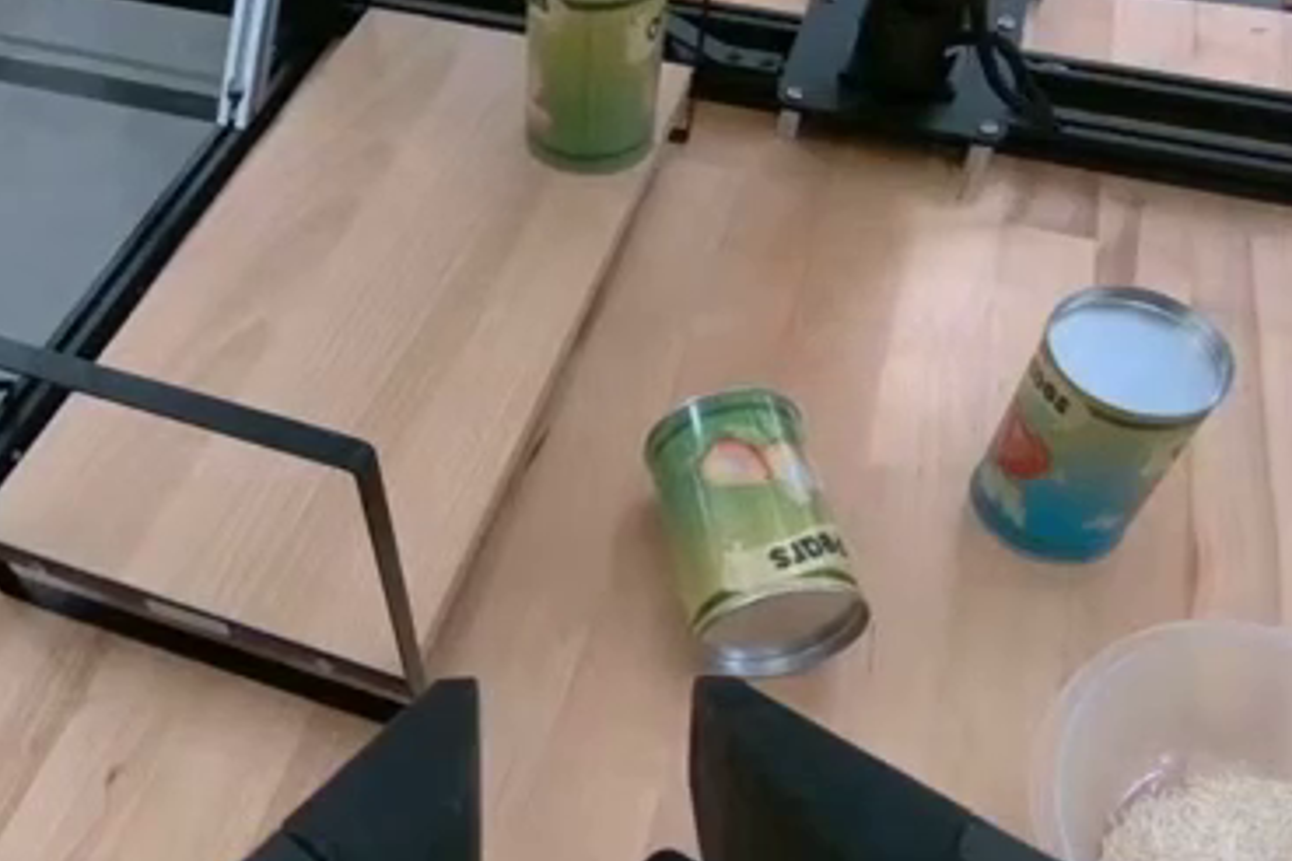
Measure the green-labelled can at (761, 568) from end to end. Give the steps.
Real size ≈ 11.7 cm
Edge pixels: (704, 396), (796, 671)
Apparent size = √((796 - 704)² + (671 - 396)²) = 290 px
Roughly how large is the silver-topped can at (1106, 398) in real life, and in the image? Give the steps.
Real size ≈ 11.2 cm
Edge pixels: (1006, 536), (1177, 301)
Apparent size = √((1177 - 1006)² + (536 - 301)²) = 291 px
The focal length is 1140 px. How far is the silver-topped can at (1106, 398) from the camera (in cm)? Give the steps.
Distance = focal length × real size / apparent size = 1140 × 11.2 / 291 = 43.9 cm
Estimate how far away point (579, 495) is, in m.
0.516
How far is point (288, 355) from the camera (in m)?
0.507
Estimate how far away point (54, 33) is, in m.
2.161
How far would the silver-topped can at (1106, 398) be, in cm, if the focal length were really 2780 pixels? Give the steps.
Distance = focal length × real size / apparent size = 2780 × 11.2 / 291 = 107.0 cm
